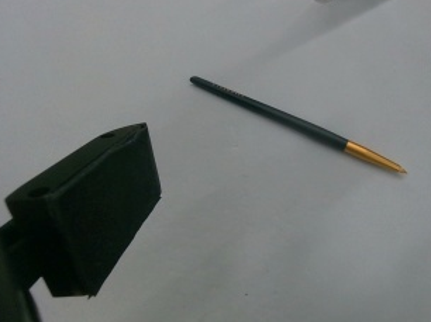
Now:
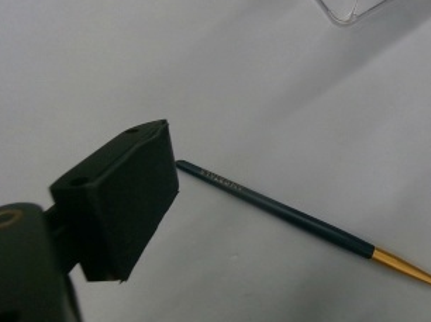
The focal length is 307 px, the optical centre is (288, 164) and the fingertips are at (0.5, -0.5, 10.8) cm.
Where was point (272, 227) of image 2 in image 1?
[267, 127]
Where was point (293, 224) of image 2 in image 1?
[284, 124]
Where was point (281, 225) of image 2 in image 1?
[274, 125]
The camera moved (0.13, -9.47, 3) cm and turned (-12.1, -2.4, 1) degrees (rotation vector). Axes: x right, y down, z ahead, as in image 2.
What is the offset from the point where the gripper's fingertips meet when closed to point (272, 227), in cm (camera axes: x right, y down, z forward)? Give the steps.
In image 1: (267, 127)
Lens distortion: small
Corrected for the turn = (267, 127) rotated by (12.1, 2.4, -1) degrees = (278, 59)
Parallax in y = 59 − 227 = -168 px
Pixels from centre = 59 − 164 = -105 px
Depth = (focal length × move down − pixels from centre × move ahead) / parallax = (307 × (-9.47) − (-105) × 3) / (-168) = (-2907.29 − (-315)) / (-168) = -2592.29 / (-168) = 15.4 cm
Right of the camera = (x − centre x) × depth / focal length = (272 − 288) × 15.4 / 307 = -0.8 cm
Down from the camera = (y − centre y) × depth / focal length = (227 − 164) × 15.4 / 307 = 3.2 cm
From the fingertips = (right, down, depth) − fingertips = (-0.8, 3.2, 15.4) − (0.5, -0.5, 10.8) = (-1.3, 3.7, 4.6) cm
Between the fingers? no
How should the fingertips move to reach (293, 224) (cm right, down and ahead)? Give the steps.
In image 1: (284, 124)
Lens distortion: small
Corrected for the turn = (284, 124) rotated by (12.1, 2.4, -1) degrees = (296, 55)
Parallax in y = 55 − 224 = -169 px
Pixels from centre = 55 − 164 = -109 px
Depth = (focal length × move down − pixels from centre × move ahead) / parallax = (307 × (-9.47) − (-109) × 3) / (-169) = (-2907.29 − (-327)) / (-169) = -2580.29 / (-169) = 15.3 cm
Right of the camera = (x − centre x) × depth / focal length = (293 − 288) × 15.3 / 307 = 0.2 cm
Down from the camera = (y − centre y) × depth / focal length = (224 − 164) × 15.3 / 307 = 3.0 cm
From the fingertips = (right, down, depth) − fingertips = (0.2, 3.0, 15.3) − (0.5, -0.5, 10.8) = (-0.3, 3.5, 4.5) cm
Between the fingers? no
